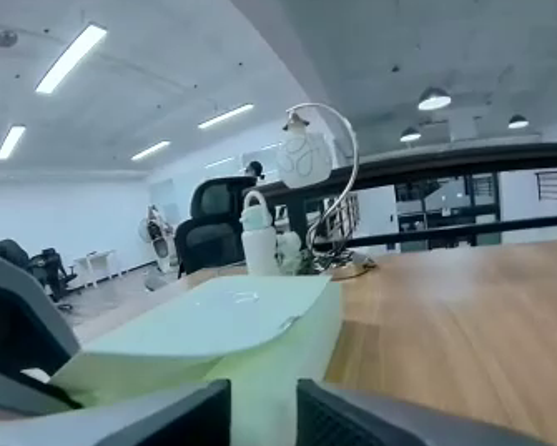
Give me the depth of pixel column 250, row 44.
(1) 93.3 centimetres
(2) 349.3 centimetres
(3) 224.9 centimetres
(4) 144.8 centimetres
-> 2
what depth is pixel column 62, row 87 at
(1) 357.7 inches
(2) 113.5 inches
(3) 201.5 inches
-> 2
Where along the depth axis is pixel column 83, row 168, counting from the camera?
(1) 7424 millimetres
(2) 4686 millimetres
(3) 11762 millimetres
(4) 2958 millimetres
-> 2
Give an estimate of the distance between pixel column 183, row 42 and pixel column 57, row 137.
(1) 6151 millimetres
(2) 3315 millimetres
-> 2
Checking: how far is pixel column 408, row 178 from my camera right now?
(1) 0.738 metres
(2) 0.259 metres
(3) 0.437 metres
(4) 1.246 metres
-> 1
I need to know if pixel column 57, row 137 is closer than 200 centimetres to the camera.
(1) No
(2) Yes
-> 1
